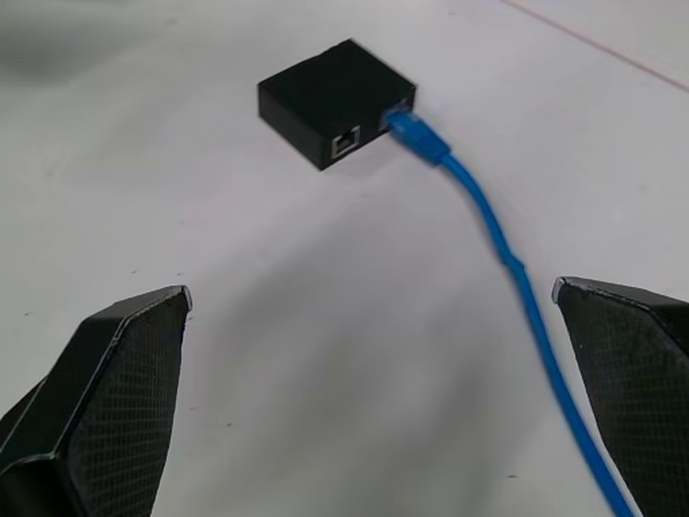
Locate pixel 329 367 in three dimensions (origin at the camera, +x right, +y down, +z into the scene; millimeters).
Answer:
(-5, 34, 165)

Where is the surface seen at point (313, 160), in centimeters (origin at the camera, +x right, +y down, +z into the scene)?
(-1.3, -3.9, 21.6)

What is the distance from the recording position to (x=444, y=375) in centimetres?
16.7

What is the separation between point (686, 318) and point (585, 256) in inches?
5.11

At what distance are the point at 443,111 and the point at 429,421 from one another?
0.464ft

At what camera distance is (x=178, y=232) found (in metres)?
0.194

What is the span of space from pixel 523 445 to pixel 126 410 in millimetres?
123

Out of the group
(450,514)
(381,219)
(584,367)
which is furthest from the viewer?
(381,219)

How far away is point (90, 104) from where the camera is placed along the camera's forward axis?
0.226 meters

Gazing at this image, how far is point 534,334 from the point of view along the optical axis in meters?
0.178

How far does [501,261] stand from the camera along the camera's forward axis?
195 mm

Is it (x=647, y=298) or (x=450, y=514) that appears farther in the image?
(x=450, y=514)

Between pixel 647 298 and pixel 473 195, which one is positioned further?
pixel 473 195

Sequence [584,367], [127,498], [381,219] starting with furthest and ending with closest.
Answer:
[381,219] → [584,367] → [127,498]

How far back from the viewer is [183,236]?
0.632 ft

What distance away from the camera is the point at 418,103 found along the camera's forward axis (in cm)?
24.3

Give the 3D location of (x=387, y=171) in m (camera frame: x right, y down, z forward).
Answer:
(0.017, -0.035, 0.219)

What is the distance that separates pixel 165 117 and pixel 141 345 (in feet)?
0.571

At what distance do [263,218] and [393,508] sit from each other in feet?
0.362

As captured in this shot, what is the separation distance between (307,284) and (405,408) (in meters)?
0.053

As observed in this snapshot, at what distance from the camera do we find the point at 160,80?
0.786ft

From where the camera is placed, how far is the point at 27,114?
0.221 m

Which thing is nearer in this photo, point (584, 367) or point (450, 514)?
point (584, 367)
